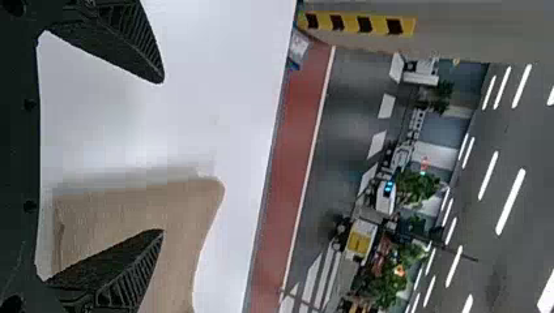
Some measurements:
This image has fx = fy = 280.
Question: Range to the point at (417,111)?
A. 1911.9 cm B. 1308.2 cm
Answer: B

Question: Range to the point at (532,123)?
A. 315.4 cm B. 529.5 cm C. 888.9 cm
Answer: B

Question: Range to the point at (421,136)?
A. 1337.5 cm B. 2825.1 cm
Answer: A

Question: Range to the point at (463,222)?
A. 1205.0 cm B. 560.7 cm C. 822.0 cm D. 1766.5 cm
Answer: C

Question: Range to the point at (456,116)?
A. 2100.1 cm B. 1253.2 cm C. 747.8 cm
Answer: B

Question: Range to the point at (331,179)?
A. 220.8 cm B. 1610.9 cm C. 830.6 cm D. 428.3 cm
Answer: D

